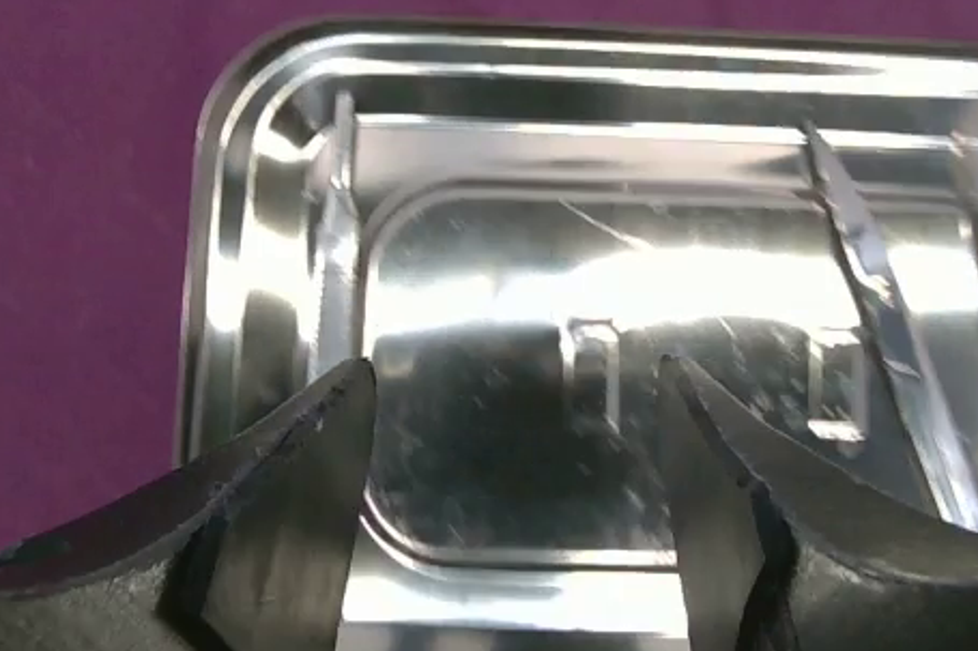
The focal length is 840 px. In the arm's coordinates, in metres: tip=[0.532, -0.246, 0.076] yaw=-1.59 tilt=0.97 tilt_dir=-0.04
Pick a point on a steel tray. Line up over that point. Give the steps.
Steel tray: pixel (723, 59)
Where the gripper would land: (521, 360)
Gap right in the image ~ 0.049 m
Gap up in the image ~ 0.073 m
Image right, in the arm's axes = (cos(yaw), sin(yaw)) = (cos(-1.59), sin(-1.59)) = (-0.019, -1.000)
Image up, in the arm's axes = (-sin(yaw), cos(yaw)) = (1.000, -0.019)
Move = gap right * image right + gap up * image up = 0.049 * (-0.019, -1.000) + 0.073 * (1.000, -0.019) = (0.072, -0.050) m
Target = tip + move = (0.532, -0.246) + (0.072, -0.050) = (0.604, -0.296) m
Distance to move = sqrt(0.072**2 + (-0.050)**2) = 0.088 m
Lined up to begin with (within 0.02 m)? 0.088 >= 0.02, so no
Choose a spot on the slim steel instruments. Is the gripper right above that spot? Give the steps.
Slim steel instruments: pixel (888, 329)
Where the gripper would land: (521, 360)
Gap right in the image ~ 0.088 m
Gap up in the image ~ 0.007 m
Image right, in the arm's axes = (cos(yaw), sin(yaw)) = (cos(-1.59), sin(-1.59)) = (-0.019, -1.000)
Image up, in the arm's axes = (-sin(yaw), cos(yaw)) = (1.000, -0.019)
Move = gap right * image right + gap up * image up = 0.088 * (-0.019, -1.000) + 0.007 * (1.000, -0.019) = (0.005, -0.088) m
Target = tip + move = (0.532, -0.246) + (0.005, -0.088) = (0.537, -0.334) m
Distance to move = sqrt(0.005**2 + (-0.088)**2) = 0.088 m
Lined up (within 0.02 m)? 0.088 >= 0.02, so no
